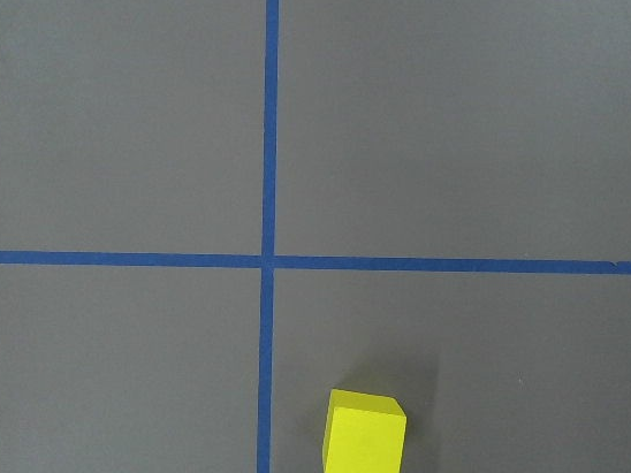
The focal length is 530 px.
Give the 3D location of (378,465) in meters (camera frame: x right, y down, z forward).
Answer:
(0.042, 0.152, 0.357)

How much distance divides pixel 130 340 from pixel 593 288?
359 mm

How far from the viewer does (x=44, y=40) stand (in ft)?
1.358

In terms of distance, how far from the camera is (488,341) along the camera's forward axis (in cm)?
41.6

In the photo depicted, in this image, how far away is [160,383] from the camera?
16.12 inches

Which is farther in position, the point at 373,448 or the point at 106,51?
the point at 106,51

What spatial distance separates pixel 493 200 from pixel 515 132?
5.6 centimetres

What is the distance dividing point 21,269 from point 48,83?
148 mm

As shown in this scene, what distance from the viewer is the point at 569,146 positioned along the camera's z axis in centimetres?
42.1

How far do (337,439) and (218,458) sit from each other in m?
0.109

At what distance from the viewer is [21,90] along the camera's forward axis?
1.353 feet

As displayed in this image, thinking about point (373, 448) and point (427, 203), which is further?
point (427, 203)

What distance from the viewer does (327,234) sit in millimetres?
415

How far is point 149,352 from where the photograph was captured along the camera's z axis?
0.410 metres

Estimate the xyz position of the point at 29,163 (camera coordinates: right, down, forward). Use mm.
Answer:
(-224, -57, 411)

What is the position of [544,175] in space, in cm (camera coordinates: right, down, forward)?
(17.6, -4.7, 42.0)

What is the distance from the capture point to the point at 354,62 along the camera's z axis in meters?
0.419

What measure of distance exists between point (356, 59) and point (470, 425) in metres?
0.296

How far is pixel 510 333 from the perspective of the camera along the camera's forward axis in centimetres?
41.7

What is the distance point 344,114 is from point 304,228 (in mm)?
94
